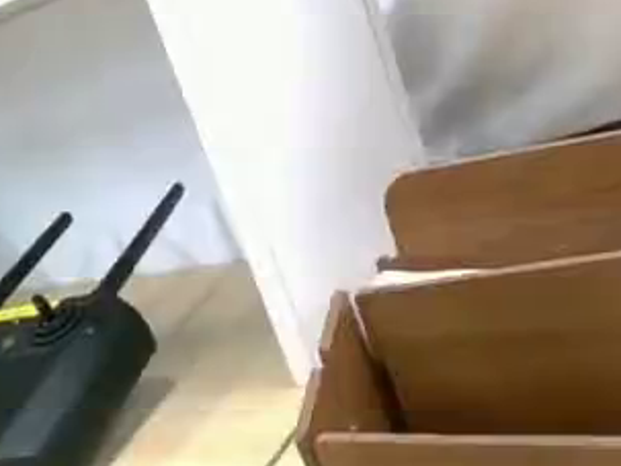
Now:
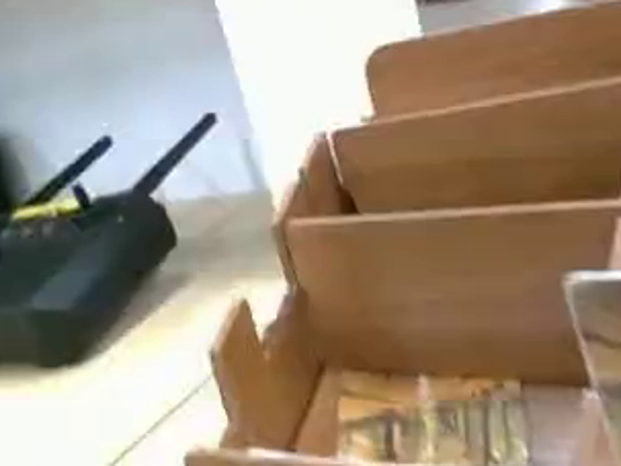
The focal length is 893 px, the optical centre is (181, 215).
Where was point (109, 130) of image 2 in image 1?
[68, 205]
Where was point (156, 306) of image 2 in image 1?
[140, 426]
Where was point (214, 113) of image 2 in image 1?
[181, 184]
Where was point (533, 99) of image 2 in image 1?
out of view
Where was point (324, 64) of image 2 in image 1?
[297, 132]
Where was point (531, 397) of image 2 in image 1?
out of view
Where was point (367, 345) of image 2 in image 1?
out of view
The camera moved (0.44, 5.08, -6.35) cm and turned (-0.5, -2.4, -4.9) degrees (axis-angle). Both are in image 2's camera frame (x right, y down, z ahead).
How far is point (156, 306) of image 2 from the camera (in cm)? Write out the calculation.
Same point in image 1: (140, 426)
Lens distortion: small
Corrected for the turn = (140, 426) rotated by (0.5, 2.4, 4.9) degrees = (160, 415)
Parallax in y = 415 − 306 = 109 px
Pixels from centre = 415 − 215 = 200 px
Depth = (focal length × move down − pixels from centre × move ahead) / parallax = (893 × 5.08 − 200 × (-6.35)) / 109 = (4536.44 − (-1270)) / 109 = 5806.44 / 109 = 53.3 cm
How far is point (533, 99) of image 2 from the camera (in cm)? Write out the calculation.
Same point in image 1: out of view, so can't triangulate
Depth by eye ≈ 25.8 cm
